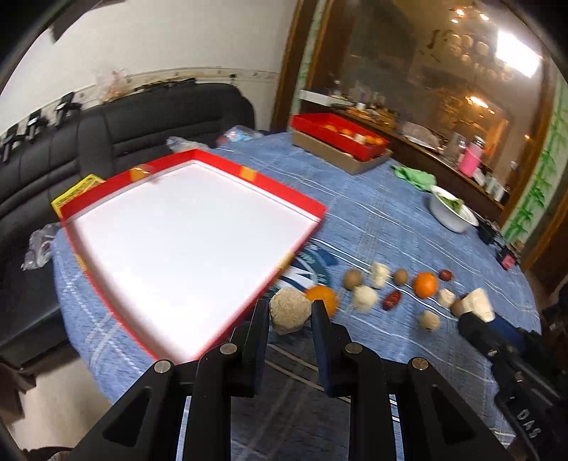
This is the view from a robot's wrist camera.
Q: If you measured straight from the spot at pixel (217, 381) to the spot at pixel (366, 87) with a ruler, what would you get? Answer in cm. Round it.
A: 143
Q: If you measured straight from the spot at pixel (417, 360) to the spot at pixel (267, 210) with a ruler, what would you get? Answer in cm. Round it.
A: 26
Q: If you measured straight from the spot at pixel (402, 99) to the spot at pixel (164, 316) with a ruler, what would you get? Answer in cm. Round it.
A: 131
